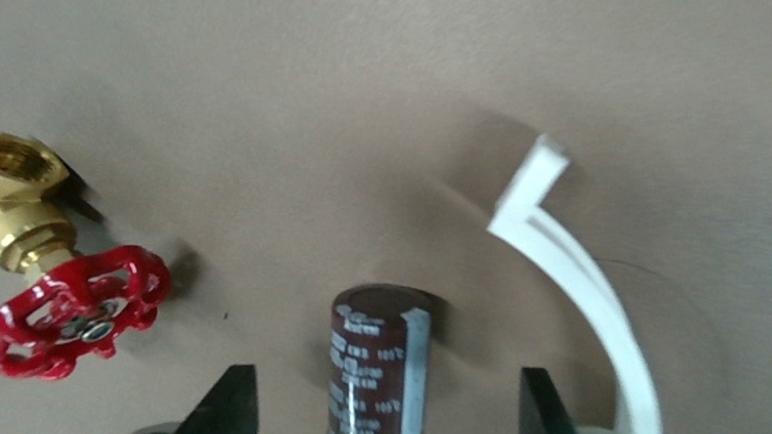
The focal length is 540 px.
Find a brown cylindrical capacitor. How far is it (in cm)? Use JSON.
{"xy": [375, 376], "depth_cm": 14.9}
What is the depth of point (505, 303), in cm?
16.5
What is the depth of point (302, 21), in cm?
15.6
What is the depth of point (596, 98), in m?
0.147
